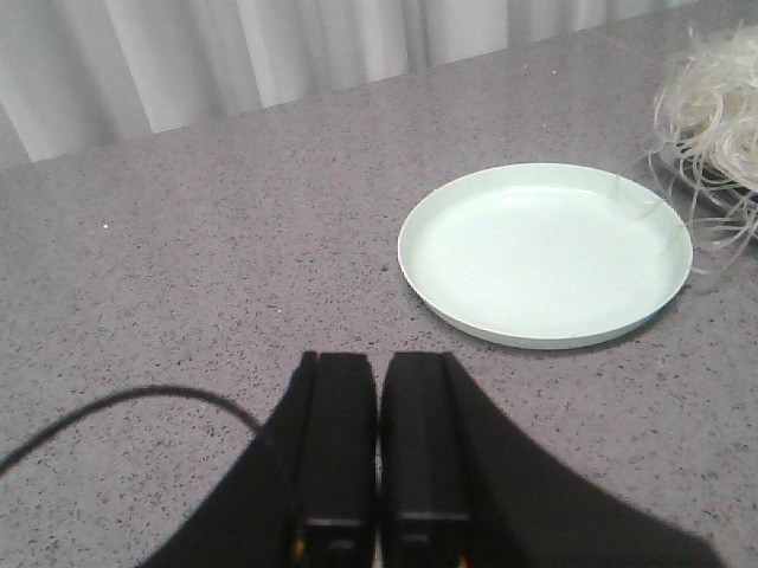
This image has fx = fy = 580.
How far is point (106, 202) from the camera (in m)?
0.555
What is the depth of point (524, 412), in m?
0.309
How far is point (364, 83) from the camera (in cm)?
70.3
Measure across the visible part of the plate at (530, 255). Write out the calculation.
Physical size ≈ 18.1 cm
Edges: (398, 256), (692, 256)
Size in the image = 692 - 398 = 294 px
